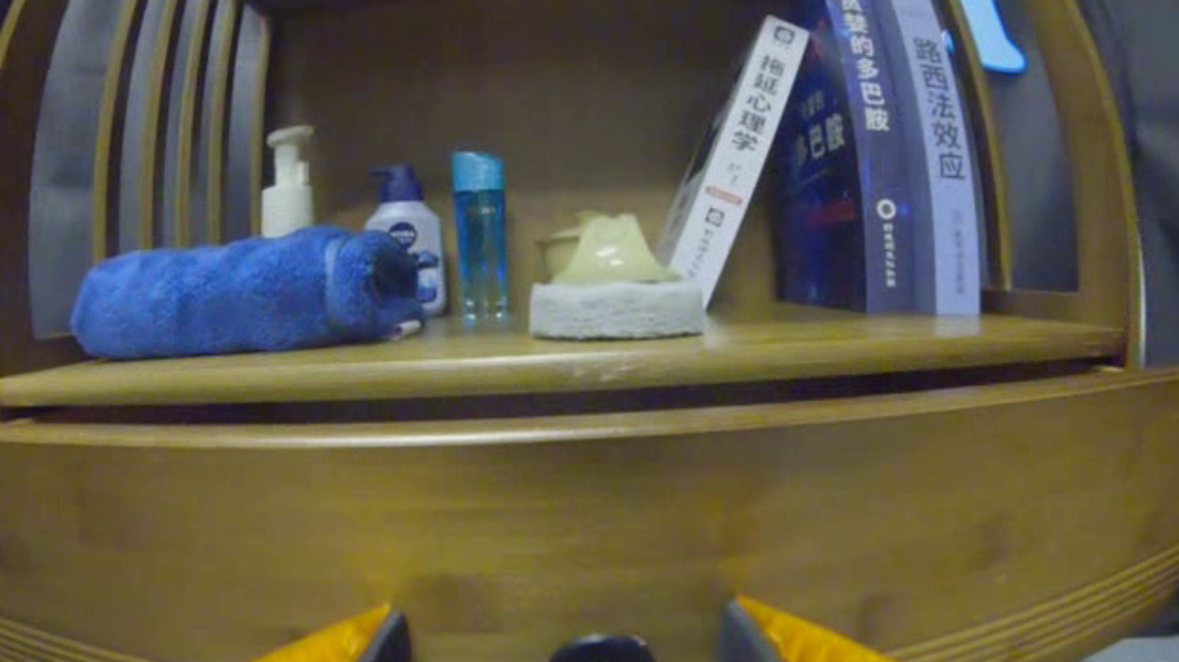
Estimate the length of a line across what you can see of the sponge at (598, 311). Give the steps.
True size ≈ 6.8 cm
Edges: (530, 313), (702, 308)
Size in the image = √((702 − 530)² + (313 − 308)²) = 172 px
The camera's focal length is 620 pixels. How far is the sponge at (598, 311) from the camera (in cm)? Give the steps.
Distance from the camera = focal length × true size ÷ size in the image = 620 × 6.8 ÷ 172 = 24.5 cm
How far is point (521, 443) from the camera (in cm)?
14.6
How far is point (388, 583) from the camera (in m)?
0.149
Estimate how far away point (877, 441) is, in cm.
15.0
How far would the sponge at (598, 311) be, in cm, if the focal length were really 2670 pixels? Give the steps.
Distance from the camera = focal length × true size ÷ size in the image = 2670 × 6.8 ÷ 172 = 105.6 cm
